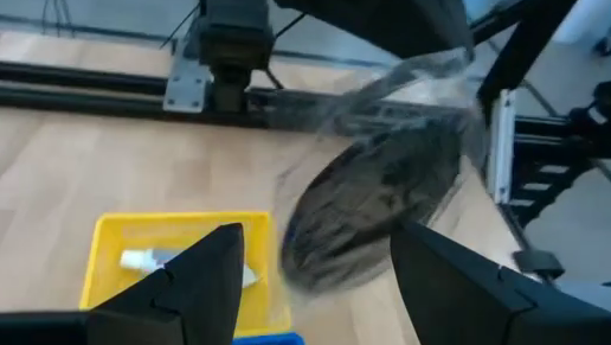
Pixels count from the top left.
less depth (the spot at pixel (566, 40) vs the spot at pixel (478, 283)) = The spot at pixel (478, 283)
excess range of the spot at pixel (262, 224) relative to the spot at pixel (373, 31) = 22 cm
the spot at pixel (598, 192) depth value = 196 cm
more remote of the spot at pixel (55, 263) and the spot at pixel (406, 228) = The spot at pixel (55, 263)
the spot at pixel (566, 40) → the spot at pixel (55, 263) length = 375 cm
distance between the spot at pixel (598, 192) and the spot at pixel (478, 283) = 235 cm
